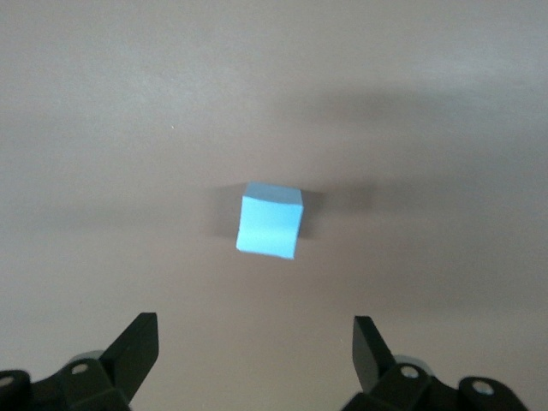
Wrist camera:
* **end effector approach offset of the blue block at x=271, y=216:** 17.1cm.
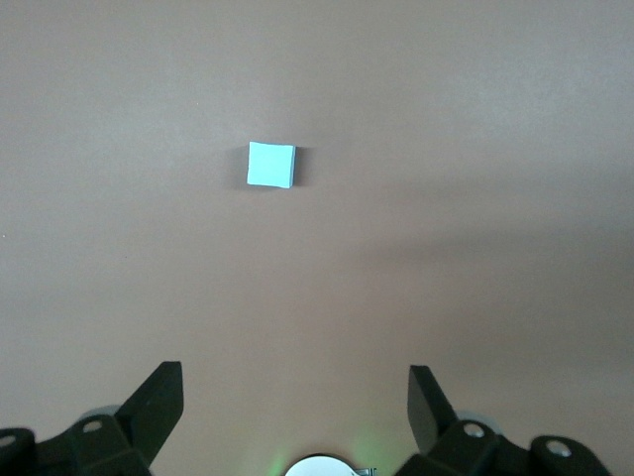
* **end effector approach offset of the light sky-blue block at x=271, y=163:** 38.2cm.
